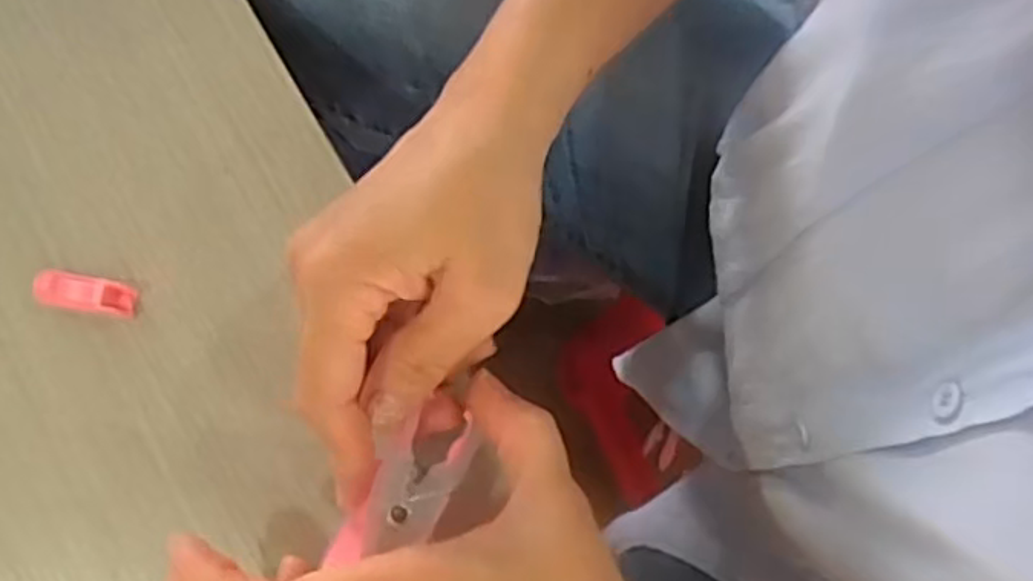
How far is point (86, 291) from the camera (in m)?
0.309
